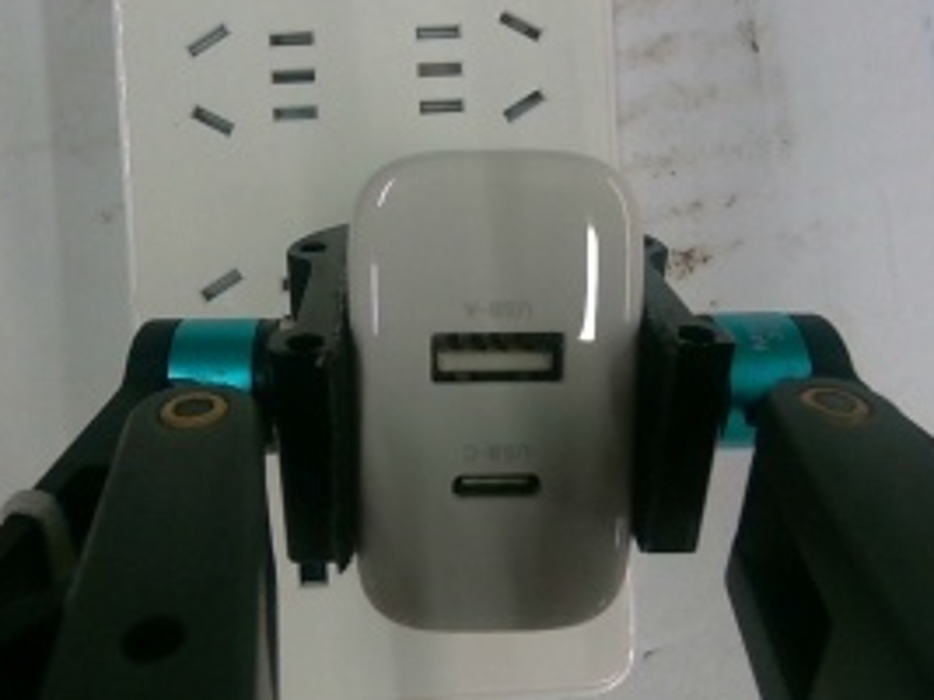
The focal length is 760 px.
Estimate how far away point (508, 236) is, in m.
0.089
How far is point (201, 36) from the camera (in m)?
0.130
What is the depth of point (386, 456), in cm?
9.3
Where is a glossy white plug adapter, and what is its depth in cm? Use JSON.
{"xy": [494, 236], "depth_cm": 8.9}
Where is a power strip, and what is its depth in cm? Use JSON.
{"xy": [351, 40], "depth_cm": 13.0}
